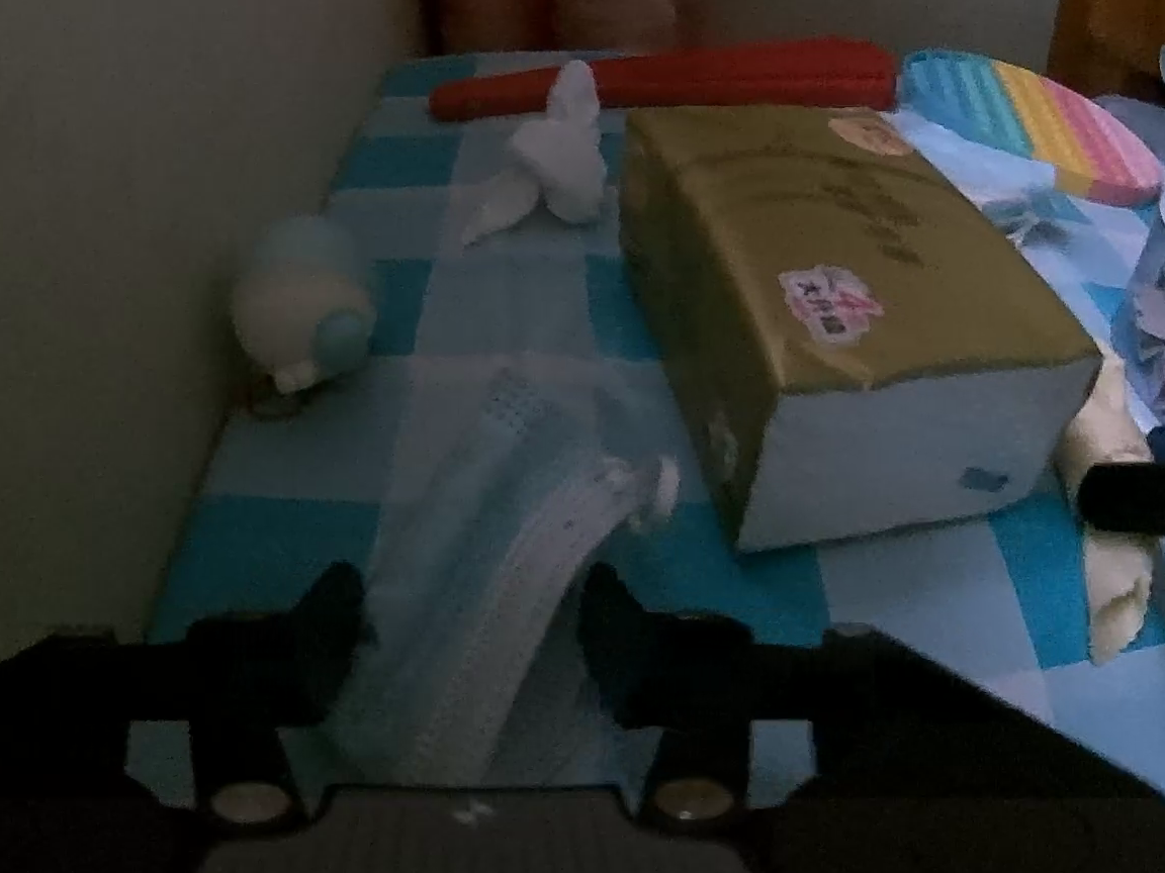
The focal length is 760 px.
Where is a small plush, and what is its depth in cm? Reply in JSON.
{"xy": [304, 305], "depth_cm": 19.8}
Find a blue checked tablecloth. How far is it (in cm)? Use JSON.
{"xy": [400, 169], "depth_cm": 32.4}
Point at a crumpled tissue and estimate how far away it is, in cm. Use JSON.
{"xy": [562, 159], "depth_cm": 26.7}
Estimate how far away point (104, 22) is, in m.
0.140
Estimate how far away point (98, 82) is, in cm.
14.2
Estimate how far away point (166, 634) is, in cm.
16.5
